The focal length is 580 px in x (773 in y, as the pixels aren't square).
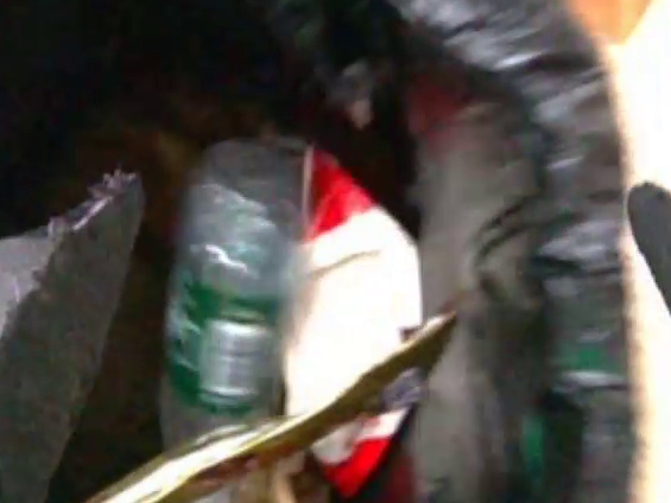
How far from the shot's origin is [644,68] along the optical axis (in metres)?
0.58

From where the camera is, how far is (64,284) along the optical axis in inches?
3.44

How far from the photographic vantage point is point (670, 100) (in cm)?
54.2

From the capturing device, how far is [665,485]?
362mm

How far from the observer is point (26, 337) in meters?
0.08

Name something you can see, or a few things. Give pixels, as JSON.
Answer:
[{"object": "bottle", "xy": [221, 305]}, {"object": "yellow wrapper", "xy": [239, 458]}, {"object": "red-and-white packet", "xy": [356, 281]}]

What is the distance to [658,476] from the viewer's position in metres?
0.37

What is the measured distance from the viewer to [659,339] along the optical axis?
16.37 inches

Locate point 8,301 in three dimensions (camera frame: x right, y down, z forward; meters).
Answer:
(-0.044, 0.005, 0.077)

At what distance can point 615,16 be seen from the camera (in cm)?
59.8
